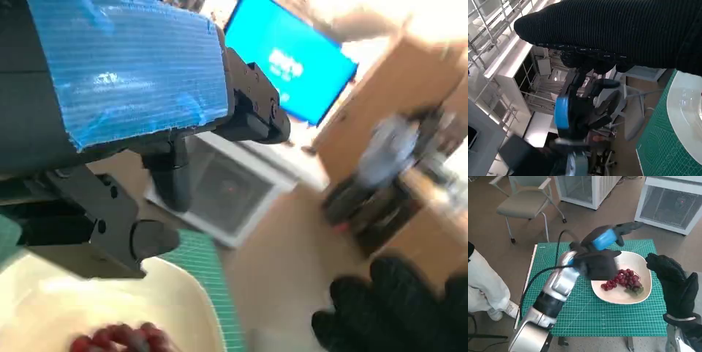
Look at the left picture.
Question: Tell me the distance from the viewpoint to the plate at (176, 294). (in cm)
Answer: 36.6 centimeters

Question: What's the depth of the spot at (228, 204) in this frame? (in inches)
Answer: 68.0 inches

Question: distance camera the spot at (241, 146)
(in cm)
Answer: 125.4 centimeters

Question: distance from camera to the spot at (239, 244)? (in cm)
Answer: 186.0 centimeters

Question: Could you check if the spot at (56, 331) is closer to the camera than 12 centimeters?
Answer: no

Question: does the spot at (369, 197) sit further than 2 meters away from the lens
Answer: yes

